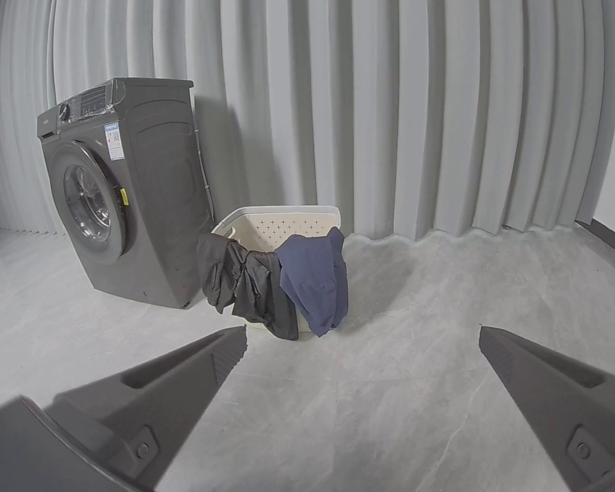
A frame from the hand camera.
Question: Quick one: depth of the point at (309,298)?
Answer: Roughly 631 mm.

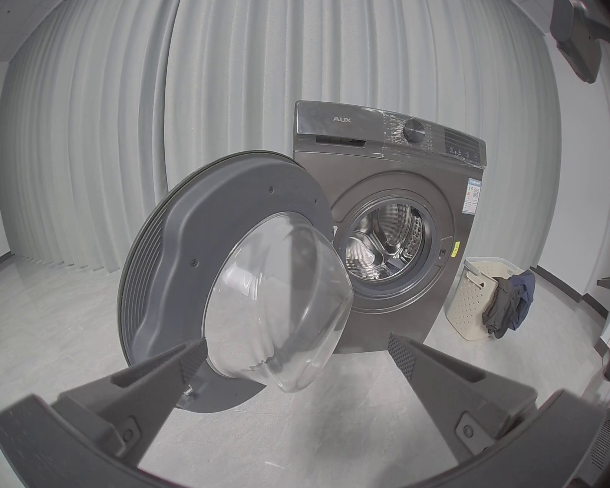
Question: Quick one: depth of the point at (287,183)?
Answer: Roughly 264 mm.

